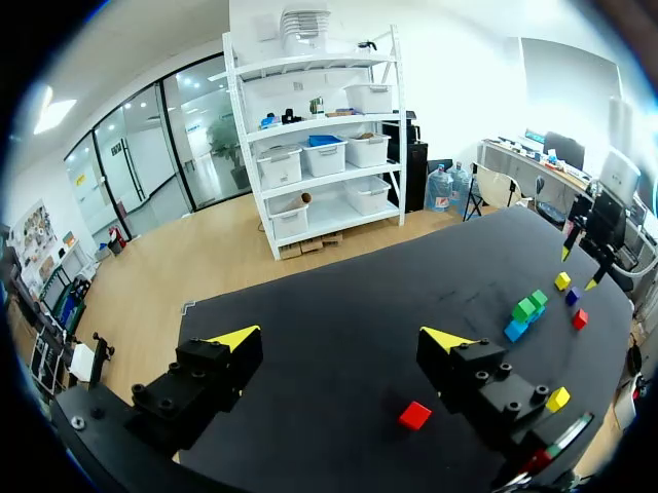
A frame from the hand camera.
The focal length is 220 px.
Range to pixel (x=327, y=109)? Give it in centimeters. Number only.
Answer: 151.4
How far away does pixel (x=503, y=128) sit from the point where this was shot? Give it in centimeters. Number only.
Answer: 227.2
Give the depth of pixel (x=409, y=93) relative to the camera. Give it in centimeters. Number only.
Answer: 182.7
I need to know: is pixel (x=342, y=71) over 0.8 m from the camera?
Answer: Yes
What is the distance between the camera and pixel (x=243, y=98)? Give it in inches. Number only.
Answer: 48.2
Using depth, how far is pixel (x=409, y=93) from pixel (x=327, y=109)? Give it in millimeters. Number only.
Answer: 1082
